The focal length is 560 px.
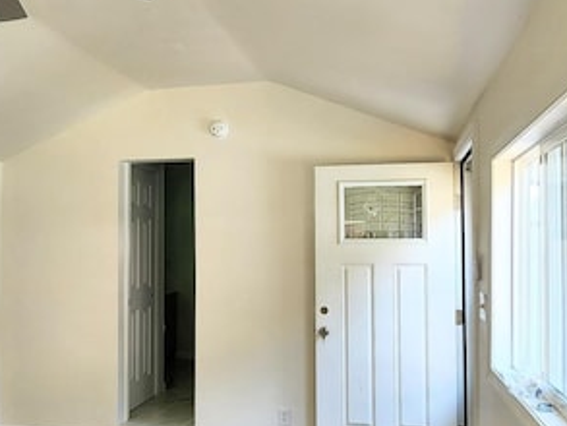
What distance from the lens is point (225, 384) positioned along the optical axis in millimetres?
3779

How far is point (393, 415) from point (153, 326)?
2.22 m

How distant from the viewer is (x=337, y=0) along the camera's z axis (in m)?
1.91

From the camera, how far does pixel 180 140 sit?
3.92 m

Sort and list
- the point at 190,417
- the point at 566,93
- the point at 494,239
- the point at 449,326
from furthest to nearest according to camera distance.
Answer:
1. the point at 190,417
2. the point at 449,326
3. the point at 494,239
4. the point at 566,93

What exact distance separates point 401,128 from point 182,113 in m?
1.50

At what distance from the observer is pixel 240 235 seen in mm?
3819

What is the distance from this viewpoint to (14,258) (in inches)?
159

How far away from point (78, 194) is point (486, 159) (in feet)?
9.21

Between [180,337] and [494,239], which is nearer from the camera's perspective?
[494,239]

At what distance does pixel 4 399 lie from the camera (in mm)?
4028

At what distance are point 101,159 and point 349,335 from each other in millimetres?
2127

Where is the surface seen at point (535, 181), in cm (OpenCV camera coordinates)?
(93, -12, 214)

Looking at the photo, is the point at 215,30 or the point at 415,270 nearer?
the point at 215,30

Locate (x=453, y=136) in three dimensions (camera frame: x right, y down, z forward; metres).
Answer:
(1.04, -0.47, 3.52)

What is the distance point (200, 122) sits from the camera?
3897 millimetres

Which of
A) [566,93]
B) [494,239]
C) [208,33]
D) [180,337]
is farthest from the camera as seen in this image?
[180,337]

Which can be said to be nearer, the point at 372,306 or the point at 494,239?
the point at 494,239

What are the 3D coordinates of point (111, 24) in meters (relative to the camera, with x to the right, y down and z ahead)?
(-0.85, -0.92, 2.72)

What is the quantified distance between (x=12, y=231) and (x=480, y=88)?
3.35 meters

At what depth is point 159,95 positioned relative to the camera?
395cm

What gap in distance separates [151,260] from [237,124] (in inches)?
62.6

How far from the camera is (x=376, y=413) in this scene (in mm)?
3484
